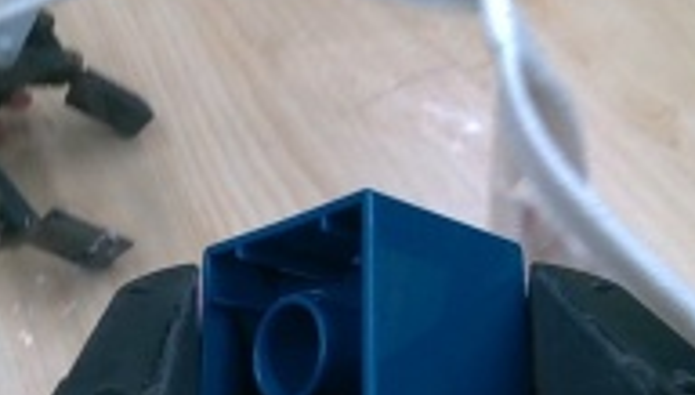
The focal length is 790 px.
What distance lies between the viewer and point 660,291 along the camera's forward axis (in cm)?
11.6

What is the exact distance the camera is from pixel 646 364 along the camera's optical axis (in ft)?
0.247

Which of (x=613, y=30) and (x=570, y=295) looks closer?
(x=570, y=295)

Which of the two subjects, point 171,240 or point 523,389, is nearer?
point 523,389

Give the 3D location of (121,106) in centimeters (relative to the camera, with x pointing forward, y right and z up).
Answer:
(39.1, -11.3, 4.5)

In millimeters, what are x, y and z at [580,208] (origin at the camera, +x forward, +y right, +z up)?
(135, 39, -2)

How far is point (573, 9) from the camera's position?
0.469m

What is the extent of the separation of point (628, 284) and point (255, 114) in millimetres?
314

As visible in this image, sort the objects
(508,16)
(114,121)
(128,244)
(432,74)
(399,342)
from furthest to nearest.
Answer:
(432,74) > (114,121) > (128,244) > (508,16) > (399,342)

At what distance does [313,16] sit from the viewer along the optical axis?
0.463m

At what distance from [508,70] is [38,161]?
0.304 metres

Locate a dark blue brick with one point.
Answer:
(363, 353)

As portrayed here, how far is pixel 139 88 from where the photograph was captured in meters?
0.427

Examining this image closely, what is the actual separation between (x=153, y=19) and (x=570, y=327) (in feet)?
1.351

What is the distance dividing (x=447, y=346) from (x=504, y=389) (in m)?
0.011

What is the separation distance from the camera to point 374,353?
0.081 meters

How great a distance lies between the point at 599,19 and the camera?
0.464 metres

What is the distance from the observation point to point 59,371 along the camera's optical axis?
32.8 cm
